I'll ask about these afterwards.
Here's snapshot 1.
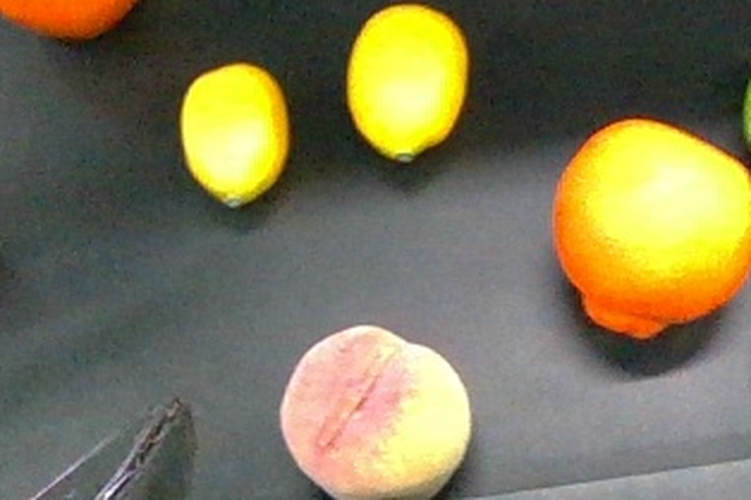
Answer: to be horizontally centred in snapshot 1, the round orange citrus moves left.
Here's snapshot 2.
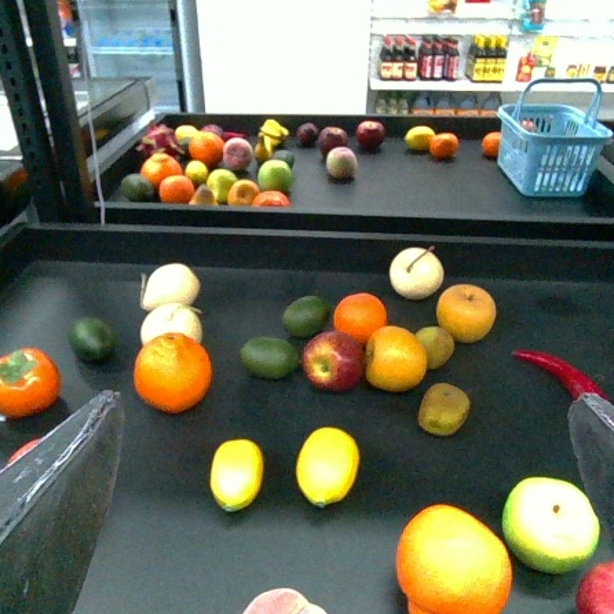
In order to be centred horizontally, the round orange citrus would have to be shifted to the right.
